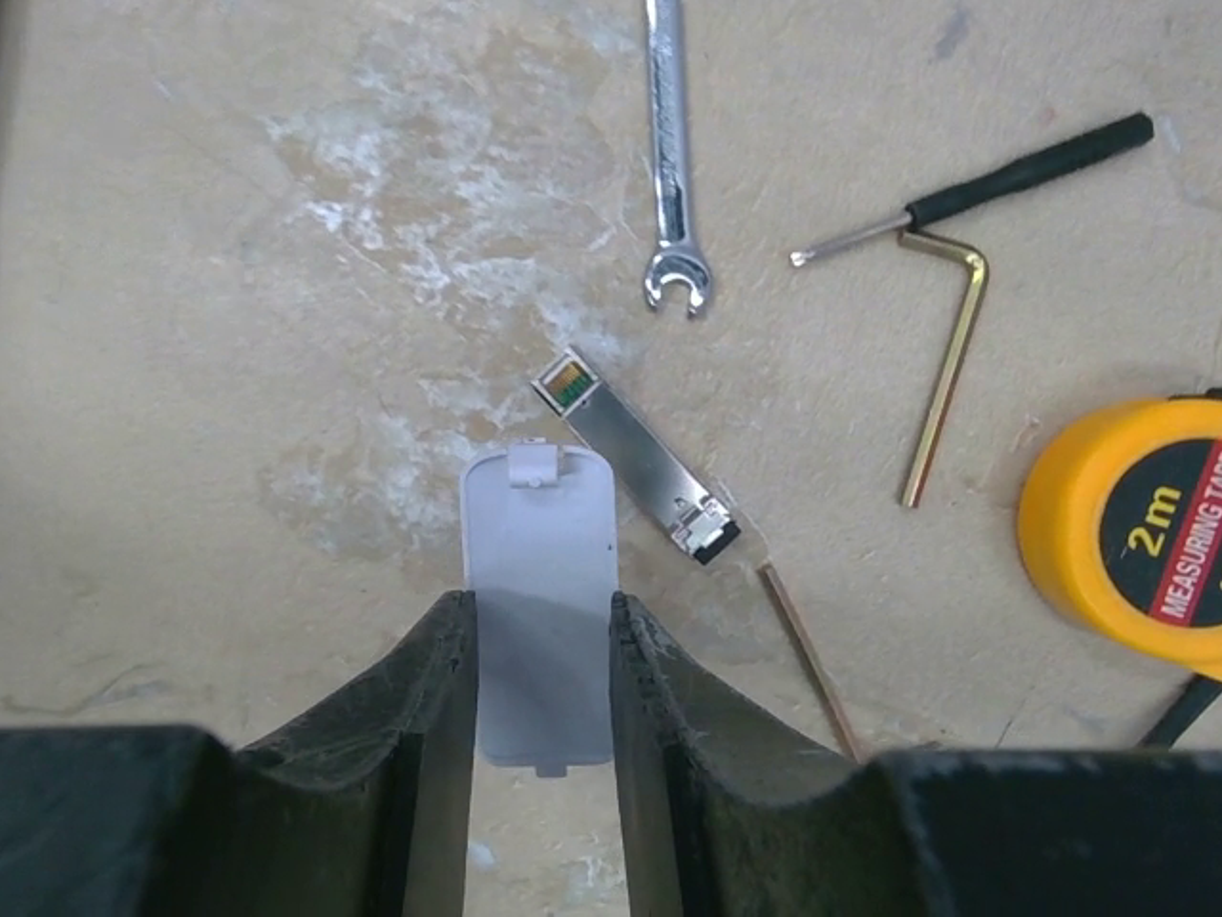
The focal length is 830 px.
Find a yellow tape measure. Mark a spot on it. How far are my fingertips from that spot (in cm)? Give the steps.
Where the fingertips would meet: pixel (547, 617), depth ≈ 14.8 cm
Yellow tape measure: pixel (1186, 497), depth ≈ 17.1 cm
Forward = object depth - fingertip depth = 17.1 - 14.8 = 2.3 cm
Right of the fingertips ≈ 13.3 cm
Down from the fingertips ≈ -2.0 cm
Straight-line distance = √(forward² + right² + down²) = √(2.3² + 13.3² + (-2.0)²) = 13.6 cm
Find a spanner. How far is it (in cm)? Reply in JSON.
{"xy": [680, 262], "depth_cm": 19.1}
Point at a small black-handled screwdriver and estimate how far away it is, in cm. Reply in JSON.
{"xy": [1123, 134], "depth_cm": 17.6}
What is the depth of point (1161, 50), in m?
0.182
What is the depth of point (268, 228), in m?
0.202
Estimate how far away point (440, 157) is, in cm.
19.7
